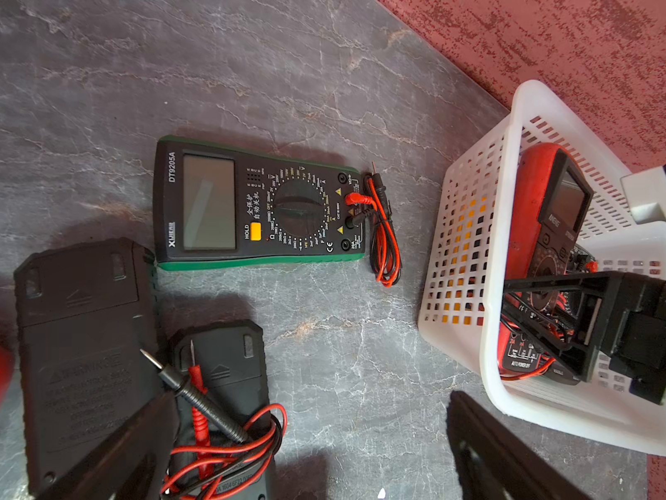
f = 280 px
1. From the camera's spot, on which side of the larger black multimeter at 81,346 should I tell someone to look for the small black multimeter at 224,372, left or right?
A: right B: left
A
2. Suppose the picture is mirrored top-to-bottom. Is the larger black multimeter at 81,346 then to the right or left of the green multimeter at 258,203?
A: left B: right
A
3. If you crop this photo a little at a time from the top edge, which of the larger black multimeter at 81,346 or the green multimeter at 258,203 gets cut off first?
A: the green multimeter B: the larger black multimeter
A
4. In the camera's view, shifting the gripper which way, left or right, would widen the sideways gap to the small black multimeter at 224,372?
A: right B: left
A
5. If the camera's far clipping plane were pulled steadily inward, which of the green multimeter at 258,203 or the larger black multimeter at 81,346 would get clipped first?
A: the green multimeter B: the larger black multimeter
A
